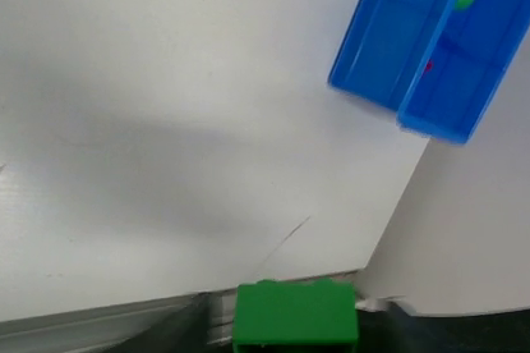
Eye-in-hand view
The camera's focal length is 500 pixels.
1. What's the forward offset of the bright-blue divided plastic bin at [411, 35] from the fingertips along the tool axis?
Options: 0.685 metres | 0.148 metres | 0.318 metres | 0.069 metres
0.318 metres
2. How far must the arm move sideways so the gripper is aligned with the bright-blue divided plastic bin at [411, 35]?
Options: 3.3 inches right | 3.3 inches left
3.3 inches right
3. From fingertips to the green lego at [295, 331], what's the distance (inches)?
0.4 inches.
